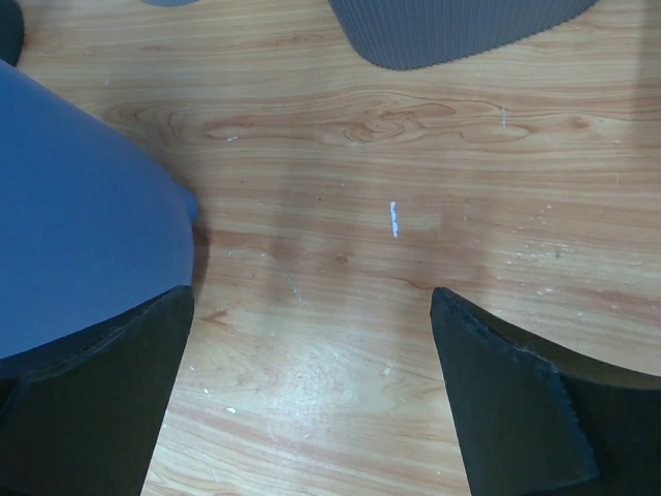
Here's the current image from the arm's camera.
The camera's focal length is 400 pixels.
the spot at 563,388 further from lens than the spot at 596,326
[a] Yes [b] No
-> b
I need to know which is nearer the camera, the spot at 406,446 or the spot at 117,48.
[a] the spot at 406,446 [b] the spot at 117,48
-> a
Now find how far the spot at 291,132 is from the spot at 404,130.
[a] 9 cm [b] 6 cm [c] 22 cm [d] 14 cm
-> a
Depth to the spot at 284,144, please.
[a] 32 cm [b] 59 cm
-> a
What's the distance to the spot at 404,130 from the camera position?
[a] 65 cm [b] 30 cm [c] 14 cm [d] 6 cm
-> b
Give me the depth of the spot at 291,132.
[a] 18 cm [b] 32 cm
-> b
